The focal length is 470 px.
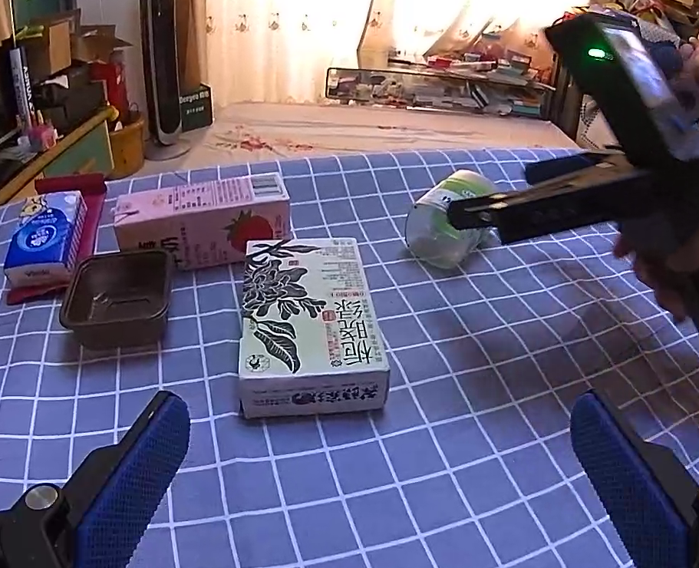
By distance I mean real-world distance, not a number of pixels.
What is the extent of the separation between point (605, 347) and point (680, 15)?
2.714 meters

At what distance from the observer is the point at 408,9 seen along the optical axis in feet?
7.718

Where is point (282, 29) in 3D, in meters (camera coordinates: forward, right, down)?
(2.399, -0.396, -1.442)

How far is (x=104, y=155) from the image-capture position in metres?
1.788

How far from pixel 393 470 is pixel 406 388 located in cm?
5.1

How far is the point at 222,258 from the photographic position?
31.6 cm

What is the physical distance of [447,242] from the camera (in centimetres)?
31.9

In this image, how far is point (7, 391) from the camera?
21.9cm

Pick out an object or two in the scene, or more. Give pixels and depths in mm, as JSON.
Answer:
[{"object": "pale floral box", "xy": [310, 323], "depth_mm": 238}]

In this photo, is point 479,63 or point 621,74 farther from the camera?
point 479,63

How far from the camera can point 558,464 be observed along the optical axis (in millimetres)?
207

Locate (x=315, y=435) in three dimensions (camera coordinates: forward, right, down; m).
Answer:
(0.221, -0.017, 0.073)

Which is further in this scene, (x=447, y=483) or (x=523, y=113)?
(x=523, y=113)

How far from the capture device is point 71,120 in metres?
1.560

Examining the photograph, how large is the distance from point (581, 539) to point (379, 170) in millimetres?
329

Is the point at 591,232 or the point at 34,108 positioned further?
the point at 34,108

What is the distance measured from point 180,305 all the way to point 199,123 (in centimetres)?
236.8

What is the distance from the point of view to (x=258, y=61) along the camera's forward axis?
249.2 cm
